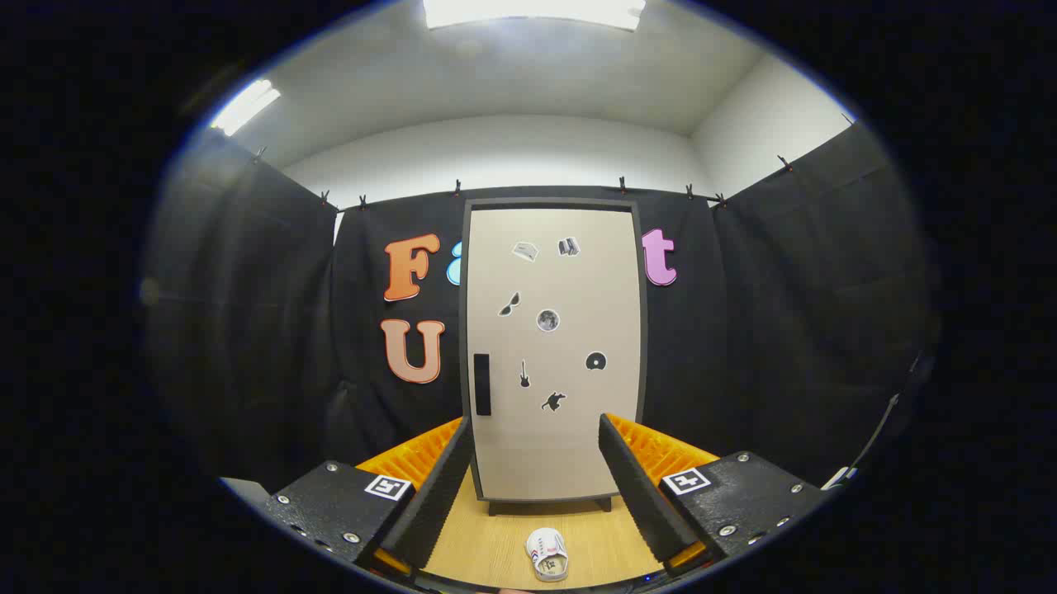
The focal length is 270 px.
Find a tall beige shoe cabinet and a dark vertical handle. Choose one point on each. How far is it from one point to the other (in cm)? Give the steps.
Tall beige shoe cabinet: at (552, 355), depth ≈ 50.7 cm
Dark vertical handle: at (483, 384), depth ≈ 48.2 cm
Gap in the image plane ≈ 14.4 cm
Depth gap = 50.7 - 48.2 = 2.5 cm
Distance = √(gap in the image plane² + depth gap²) = √(14.4² + 2.5²) = 14.6 cm
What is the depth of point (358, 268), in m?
1.07
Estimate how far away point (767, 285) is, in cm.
84.5
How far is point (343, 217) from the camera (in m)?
1.05
